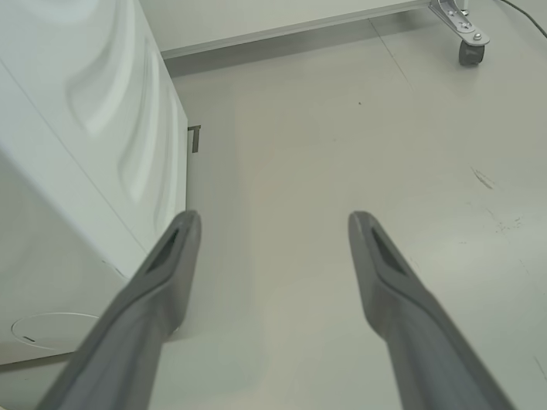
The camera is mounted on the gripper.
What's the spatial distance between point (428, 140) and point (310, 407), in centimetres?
47.5 cm
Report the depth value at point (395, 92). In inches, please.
30.2 in
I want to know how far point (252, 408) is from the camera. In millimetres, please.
429 mm
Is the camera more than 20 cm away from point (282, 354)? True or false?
true
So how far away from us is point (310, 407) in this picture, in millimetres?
422 mm
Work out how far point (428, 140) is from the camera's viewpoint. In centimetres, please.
66.9 cm
